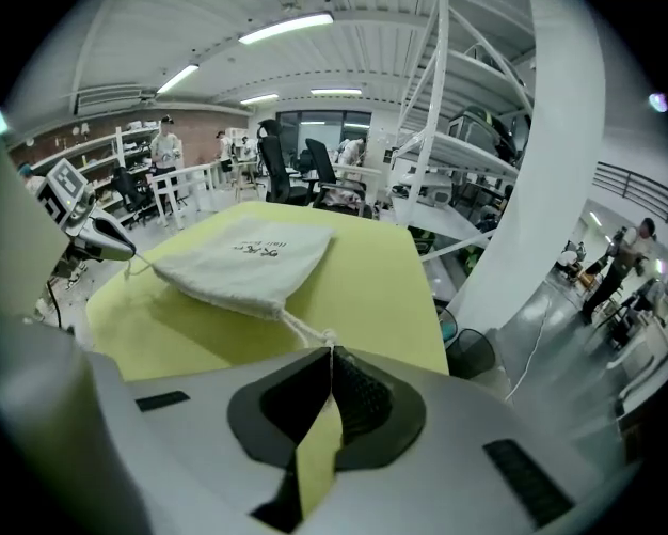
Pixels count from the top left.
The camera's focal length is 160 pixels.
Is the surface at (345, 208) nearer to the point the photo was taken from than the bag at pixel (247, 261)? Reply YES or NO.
NO

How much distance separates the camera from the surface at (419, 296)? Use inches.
9.7 in

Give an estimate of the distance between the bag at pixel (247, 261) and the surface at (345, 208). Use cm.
123.0 cm

